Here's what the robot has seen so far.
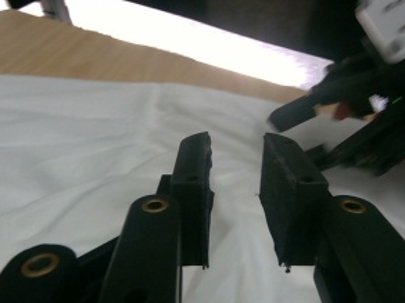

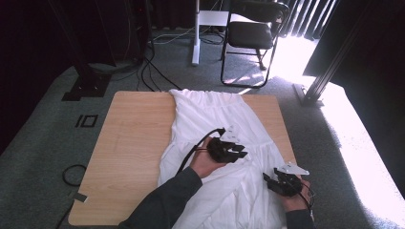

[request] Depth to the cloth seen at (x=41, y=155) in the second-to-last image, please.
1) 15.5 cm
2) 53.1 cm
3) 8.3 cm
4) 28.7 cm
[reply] 4
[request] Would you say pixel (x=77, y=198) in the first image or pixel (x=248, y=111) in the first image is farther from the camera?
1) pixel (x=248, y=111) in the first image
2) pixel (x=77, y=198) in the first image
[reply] 1
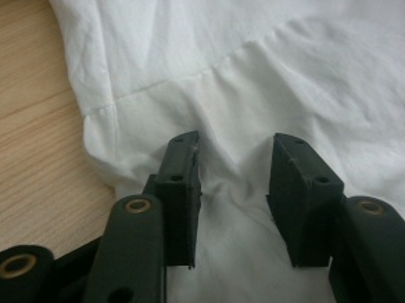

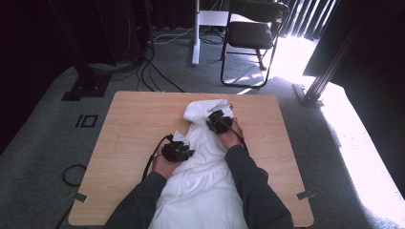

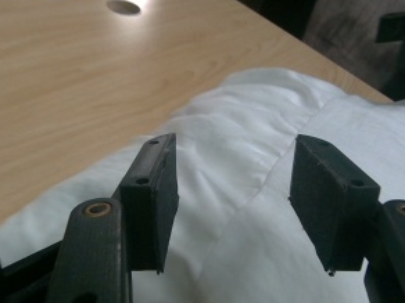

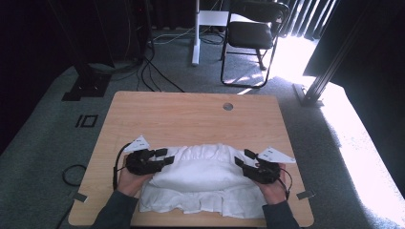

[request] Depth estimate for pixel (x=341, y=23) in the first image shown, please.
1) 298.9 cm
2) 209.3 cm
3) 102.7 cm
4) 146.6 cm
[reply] 3
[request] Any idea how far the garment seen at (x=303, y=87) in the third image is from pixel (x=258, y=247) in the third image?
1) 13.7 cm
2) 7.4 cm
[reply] 2
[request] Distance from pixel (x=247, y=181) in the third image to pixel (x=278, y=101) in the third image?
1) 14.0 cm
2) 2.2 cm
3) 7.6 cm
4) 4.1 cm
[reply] 4
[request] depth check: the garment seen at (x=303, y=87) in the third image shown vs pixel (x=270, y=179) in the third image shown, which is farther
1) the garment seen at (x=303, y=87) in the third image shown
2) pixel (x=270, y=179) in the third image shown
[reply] 1
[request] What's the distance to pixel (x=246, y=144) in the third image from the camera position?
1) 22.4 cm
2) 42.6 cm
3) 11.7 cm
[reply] 3
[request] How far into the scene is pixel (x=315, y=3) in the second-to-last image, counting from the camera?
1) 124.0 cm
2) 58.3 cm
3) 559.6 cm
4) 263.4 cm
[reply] 1
